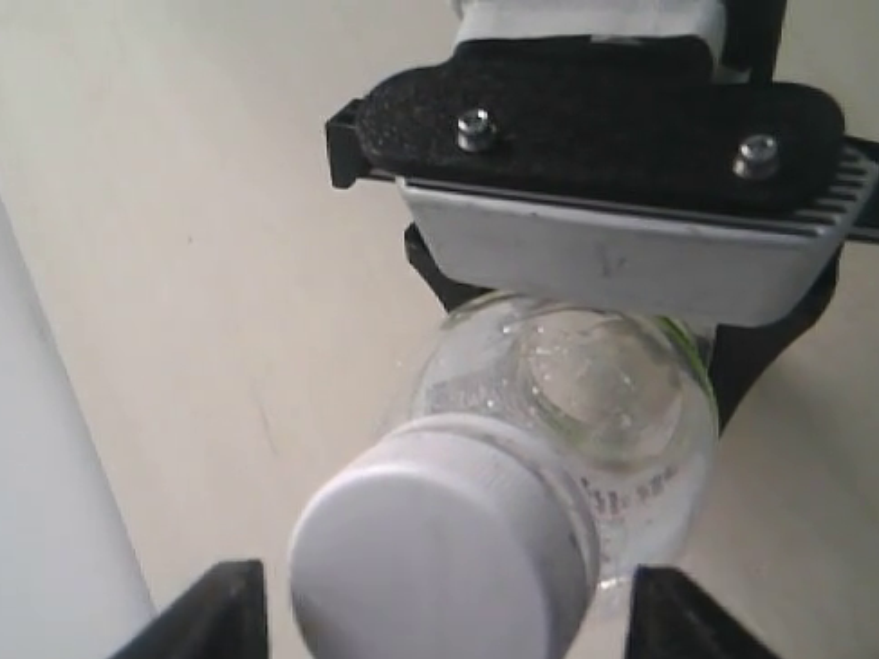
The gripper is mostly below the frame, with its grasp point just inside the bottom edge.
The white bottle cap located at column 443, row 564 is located 0.01 metres from the end effector's fingertips.
